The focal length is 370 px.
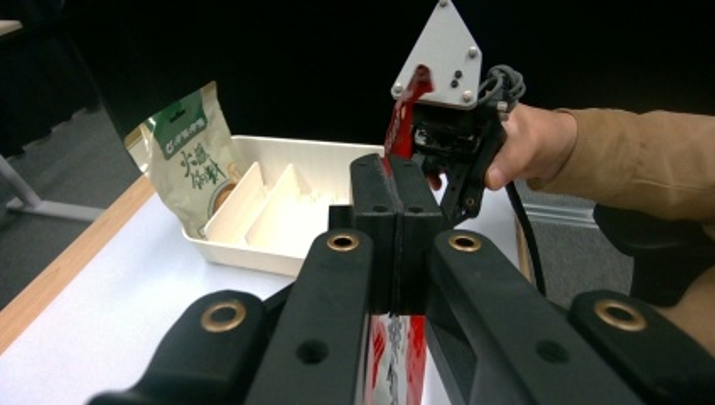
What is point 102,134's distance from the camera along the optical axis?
2037 mm

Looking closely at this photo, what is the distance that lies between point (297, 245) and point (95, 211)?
1.47 meters

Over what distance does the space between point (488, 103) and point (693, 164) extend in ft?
0.70

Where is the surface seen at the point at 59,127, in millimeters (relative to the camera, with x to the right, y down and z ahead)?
(-1742, -443, 2123)

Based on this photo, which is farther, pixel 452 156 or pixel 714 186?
pixel 714 186

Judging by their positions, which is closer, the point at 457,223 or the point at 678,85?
the point at 457,223

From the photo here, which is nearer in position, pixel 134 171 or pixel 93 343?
pixel 93 343

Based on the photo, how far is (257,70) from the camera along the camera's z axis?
79.2cm

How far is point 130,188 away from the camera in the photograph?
0.59 metres

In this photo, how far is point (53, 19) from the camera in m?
1.08

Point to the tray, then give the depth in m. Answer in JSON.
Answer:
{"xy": [253, 221], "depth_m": 0.393}

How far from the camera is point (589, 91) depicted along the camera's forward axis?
26.29 inches

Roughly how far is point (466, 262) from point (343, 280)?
0.02m

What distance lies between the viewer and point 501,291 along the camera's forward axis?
6.3cm

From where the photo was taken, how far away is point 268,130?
34.04 inches

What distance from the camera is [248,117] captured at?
86.0 cm

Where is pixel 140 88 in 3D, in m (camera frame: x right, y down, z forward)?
(-0.792, -0.418, 1.328)

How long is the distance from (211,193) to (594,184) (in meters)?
0.40
